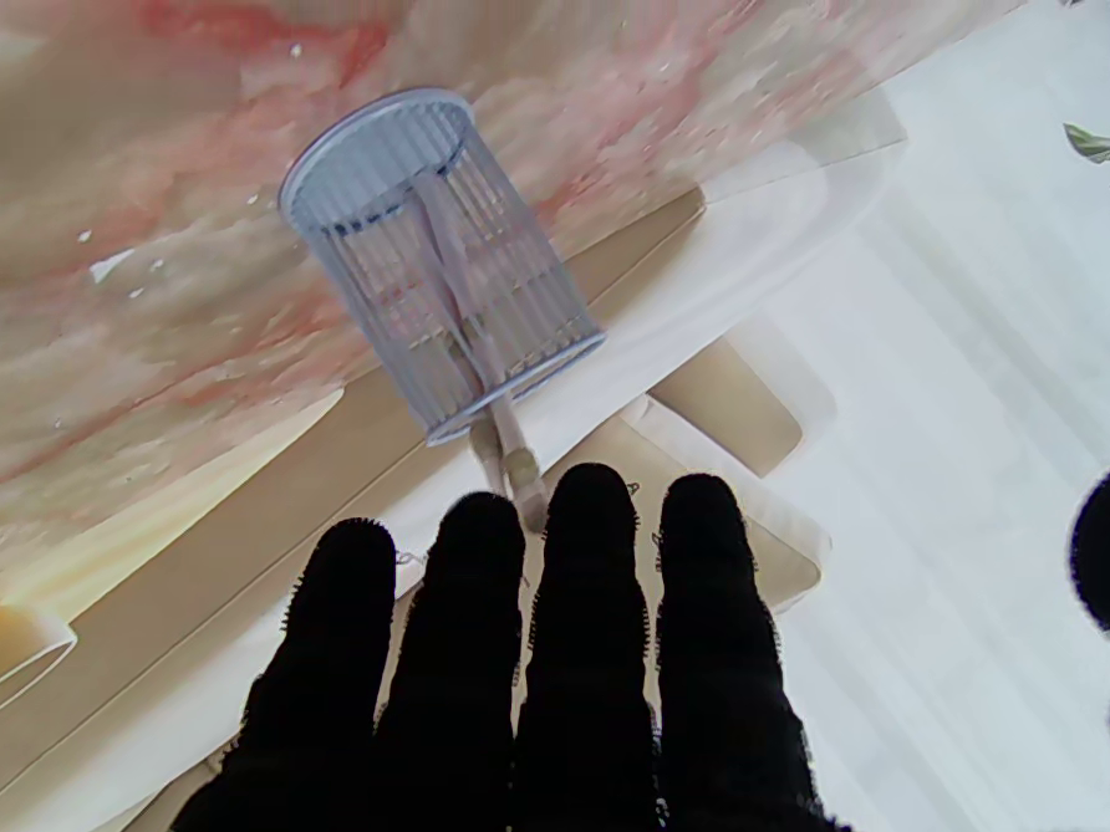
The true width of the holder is 10.7 centimetres.
